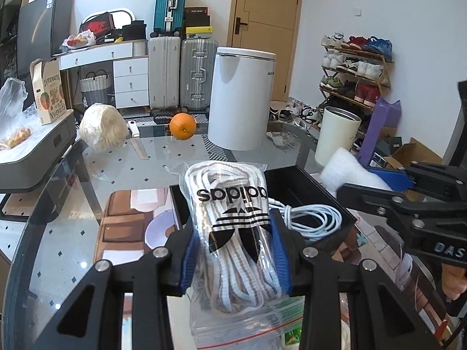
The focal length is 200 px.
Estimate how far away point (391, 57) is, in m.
1.066
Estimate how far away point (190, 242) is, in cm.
8.5
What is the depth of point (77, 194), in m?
0.267
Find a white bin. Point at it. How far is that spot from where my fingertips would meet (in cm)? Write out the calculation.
Where the fingertips would meet: pixel (236, 214), depth ≈ 13.1 cm
White bin: pixel (244, 72), depth ≈ 37.4 cm
Ahead = object depth - fingertip depth = 37.4 - 13.1 = 24.3 cm
Right of the fingertips ≈ 1.5 cm
Down from the fingertips ≈ -21.1 cm
Distance = sqrt(ahead^2 + right^2 + down^2) = sqrt(24.3^2 + 1.5^2 + (-21.1)^2) = 32.2 cm
